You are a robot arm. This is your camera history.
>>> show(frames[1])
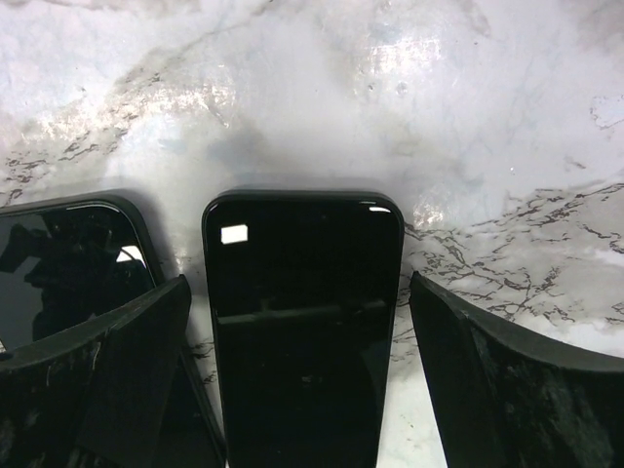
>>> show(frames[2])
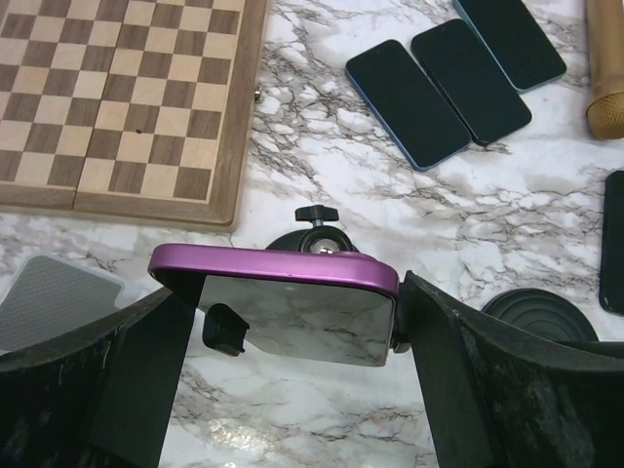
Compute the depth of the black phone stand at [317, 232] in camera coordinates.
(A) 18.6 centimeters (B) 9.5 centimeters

(A) 18.6 centimeters

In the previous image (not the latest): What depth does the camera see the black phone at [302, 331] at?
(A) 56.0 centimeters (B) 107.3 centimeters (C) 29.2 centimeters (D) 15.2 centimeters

(D) 15.2 centimeters

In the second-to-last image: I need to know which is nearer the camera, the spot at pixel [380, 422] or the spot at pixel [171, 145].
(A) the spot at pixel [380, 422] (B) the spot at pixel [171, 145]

(B) the spot at pixel [171, 145]

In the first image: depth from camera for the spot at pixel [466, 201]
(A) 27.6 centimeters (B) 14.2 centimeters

(B) 14.2 centimeters

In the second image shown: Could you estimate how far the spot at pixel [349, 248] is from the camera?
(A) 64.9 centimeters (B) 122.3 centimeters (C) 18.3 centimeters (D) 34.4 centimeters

(C) 18.3 centimeters

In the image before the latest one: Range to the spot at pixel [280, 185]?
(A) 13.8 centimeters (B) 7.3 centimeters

(A) 13.8 centimeters

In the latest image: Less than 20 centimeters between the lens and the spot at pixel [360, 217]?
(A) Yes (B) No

(B) No

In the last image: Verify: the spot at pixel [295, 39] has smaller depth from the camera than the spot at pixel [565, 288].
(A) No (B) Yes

(A) No

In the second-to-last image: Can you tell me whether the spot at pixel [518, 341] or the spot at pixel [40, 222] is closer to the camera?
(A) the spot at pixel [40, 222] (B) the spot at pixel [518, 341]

(B) the spot at pixel [518, 341]

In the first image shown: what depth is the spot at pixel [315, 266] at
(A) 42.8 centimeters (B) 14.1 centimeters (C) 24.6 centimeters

(B) 14.1 centimeters

